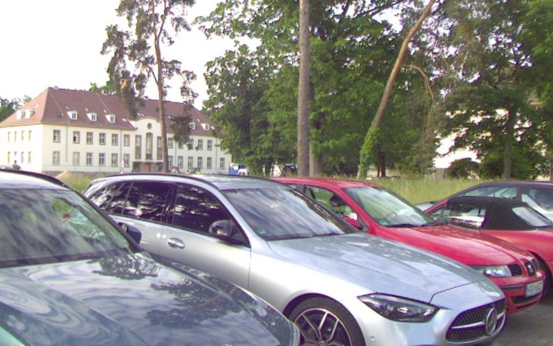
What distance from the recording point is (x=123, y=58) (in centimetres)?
5793

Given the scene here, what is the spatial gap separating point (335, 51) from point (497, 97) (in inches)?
528

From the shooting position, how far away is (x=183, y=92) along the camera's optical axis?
60.2 meters

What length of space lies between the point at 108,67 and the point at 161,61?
17.3 feet

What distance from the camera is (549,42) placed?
69676 millimetres

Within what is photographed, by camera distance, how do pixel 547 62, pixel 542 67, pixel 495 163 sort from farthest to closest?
1. pixel 495 163
2. pixel 542 67
3. pixel 547 62

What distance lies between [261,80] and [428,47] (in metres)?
27.9

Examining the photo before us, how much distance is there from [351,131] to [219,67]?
32744 millimetres

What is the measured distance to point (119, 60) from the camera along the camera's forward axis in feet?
189

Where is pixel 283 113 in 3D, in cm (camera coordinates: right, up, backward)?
(37, 469, -5158)

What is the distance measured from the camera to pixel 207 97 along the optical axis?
78783 millimetres

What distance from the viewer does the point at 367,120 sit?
51.3 metres

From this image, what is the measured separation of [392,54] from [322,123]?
8.53 meters

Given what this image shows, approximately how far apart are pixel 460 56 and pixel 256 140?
34920 mm

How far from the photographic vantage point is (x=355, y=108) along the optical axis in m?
52.4

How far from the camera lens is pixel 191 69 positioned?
5930 centimetres

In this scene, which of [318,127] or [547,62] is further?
[547,62]

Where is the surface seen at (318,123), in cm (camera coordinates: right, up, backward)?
(324, 394, -5252)

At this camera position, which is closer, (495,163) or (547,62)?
(547,62)

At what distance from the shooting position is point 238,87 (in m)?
76.7

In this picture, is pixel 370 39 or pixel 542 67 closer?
pixel 370 39

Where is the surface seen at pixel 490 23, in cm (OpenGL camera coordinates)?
(1780, 1238, -5746)

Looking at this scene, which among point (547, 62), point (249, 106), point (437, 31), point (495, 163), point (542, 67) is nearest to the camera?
point (437, 31)
